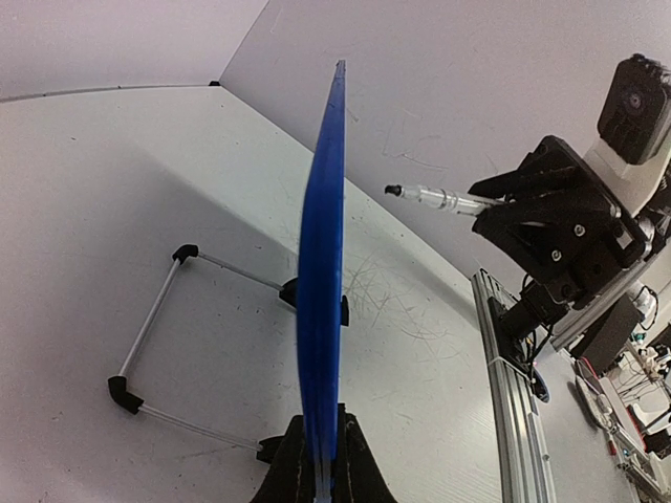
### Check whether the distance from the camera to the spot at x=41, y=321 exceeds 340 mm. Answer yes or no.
no

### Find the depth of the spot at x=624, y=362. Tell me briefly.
About 1947 mm from the camera.

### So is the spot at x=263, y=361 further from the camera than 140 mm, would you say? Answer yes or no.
yes

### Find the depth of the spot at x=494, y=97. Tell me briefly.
Close to 632 mm.

